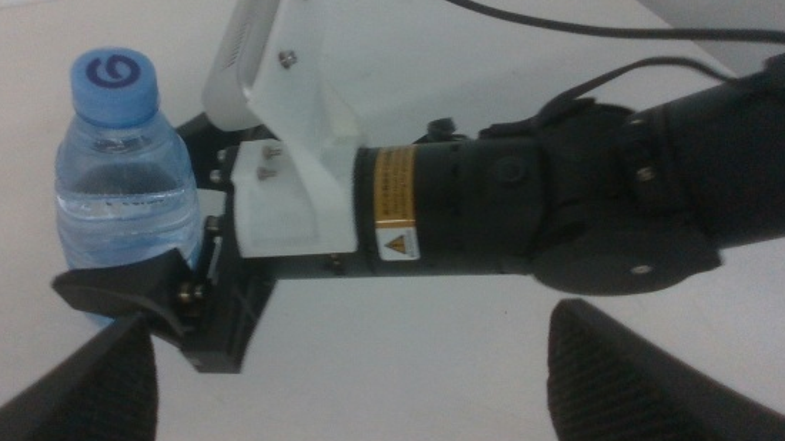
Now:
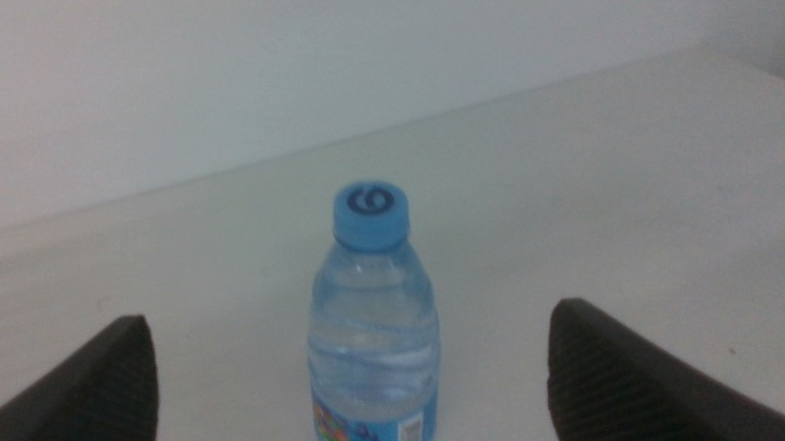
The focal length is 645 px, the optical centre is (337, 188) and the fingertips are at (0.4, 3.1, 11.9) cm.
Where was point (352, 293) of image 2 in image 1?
[100, 166]
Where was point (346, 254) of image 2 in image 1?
[90, 129]
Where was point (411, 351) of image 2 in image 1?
[169, 212]
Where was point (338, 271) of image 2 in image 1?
[83, 147]
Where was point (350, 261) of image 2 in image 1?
[95, 136]
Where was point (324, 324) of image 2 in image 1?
[72, 199]
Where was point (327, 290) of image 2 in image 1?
[72, 166]
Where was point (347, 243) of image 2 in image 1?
[90, 117]
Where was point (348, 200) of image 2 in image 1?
[88, 71]
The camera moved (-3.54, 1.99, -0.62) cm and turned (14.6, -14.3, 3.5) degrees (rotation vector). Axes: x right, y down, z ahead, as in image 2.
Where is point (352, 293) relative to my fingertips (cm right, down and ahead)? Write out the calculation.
In image 1: (100, 166)
Lens distortion: small
Without the rotation = (100, 166) rotated by (-14.6, 14.3, -3.5) degrees = (272, 339)
Shift in x = 272 - 352 = -80 px
Pixels from centre = 272 - 337 = -65 px
Depth = (focal length * move right - pixels from centre * move ahead) / shift = (645 * (-3.54) - (-65) * (-0.62)) / (-80) = (-2283.3 - 40.3) / (-80) = -2323.6 / (-80) = 29.0 cm
Right of the camera = (x - centre x) * depth / focal length = (352 - 337) * 29.0 / 645 = 0.7 cm
Down from the camera = (y - centre y) * depth / focal length = (293 - 188) * 29.0 / 645 = 4.7 cm
Offset = (right, down, depth) - fingertips = (0.7, 4.7, 29.0) - (0.4, 3.1, 11.9) = (0.3, 1.6, 17.1) cm
If I closed now, would that point be between the fingertips? no
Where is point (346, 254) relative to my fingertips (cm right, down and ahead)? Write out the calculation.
In image 1: (90, 129)
Lens distortion: small
Without the rotation = (90, 129) rotated by (-14.6, 14.3, -3.5) degrees = (263, 304)
Shift in x = 263 - 346 = -83 px
Pixels from centre = 263 - 337 = -74 px
Depth = (focal length * move right - pixels from centre * move ahead) / shift = (645 * (-3.54) - (-74) * (-0.62)) / (-83) = (-2283.3 - 45.88) / (-83) = -2329.18 / (-83) = 28.1 cm
Right of the camera = (x - centre x) * depth / focal length = (346 - 337) * 28.1 / 645 = 0.4 cm
Down from the camera = (y - centre y) * depth / focal length = (254 - 188) * 28.1 / 645 = 2.9 cm
Offset = (right, down, depth) - fingertips = (0.4, 2.9, 28.1) - (0.4, 3.1, 11.9) = (0.0, -0.2, 16.2) cm
If I closed now, would that point be between the fingertips? no
